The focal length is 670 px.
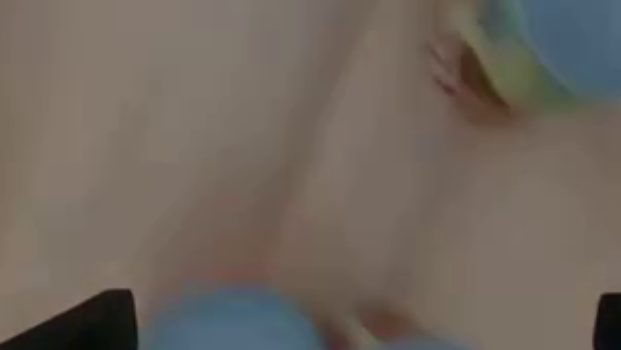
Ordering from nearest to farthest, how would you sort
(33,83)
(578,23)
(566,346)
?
(578,23) < (33,83) < (566,346)

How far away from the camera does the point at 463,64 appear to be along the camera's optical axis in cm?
25.5

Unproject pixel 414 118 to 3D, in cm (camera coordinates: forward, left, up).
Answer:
(27.8, -4.3, 2.3)

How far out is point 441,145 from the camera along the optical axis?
27.9 cm

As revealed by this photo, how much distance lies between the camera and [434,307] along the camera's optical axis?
27.9cm

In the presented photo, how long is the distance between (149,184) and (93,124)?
3.1cm

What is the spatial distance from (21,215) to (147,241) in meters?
0.05

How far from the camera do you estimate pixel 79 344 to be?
0.08 meters

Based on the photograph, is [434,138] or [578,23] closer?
[578,23]

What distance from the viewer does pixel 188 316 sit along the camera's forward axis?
21.3 centimetres

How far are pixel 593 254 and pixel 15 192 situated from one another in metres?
0.24

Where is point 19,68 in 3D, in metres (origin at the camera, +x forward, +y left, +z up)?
(0.256, 0.111, 0.040)

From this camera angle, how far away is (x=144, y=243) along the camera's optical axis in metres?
0.26

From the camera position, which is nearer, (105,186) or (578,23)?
(578,23)

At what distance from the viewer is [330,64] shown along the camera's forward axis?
0.896ft

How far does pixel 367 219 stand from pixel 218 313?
85 mm

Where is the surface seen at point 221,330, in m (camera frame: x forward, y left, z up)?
(0.215, 0.029, -0.051)

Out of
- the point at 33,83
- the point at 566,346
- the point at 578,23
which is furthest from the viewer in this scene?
the point at 566,346

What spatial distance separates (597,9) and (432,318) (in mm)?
138

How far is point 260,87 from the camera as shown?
269 mm

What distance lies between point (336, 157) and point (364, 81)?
3.3 centimetres

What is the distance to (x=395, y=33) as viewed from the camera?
0.28 meters
